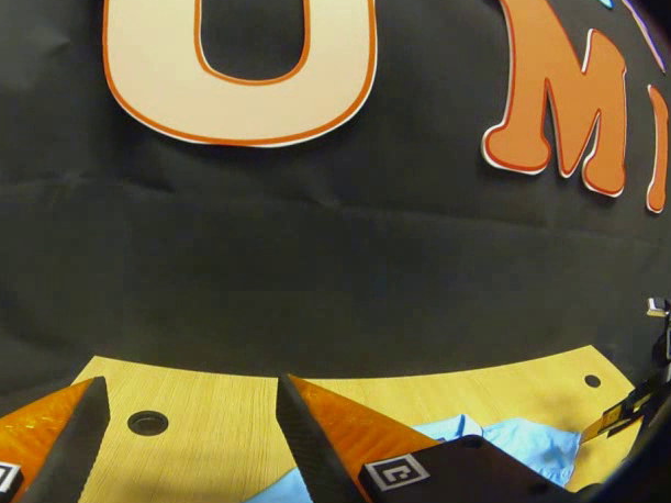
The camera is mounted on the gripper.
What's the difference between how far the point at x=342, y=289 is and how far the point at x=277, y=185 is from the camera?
7.3 cm.
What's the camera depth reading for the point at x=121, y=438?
30.3 cm.
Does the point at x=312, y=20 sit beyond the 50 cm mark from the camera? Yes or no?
No.
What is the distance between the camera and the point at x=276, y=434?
39.0 cm.
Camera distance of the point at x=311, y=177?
35.5 cm.
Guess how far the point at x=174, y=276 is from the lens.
38.1 cm.
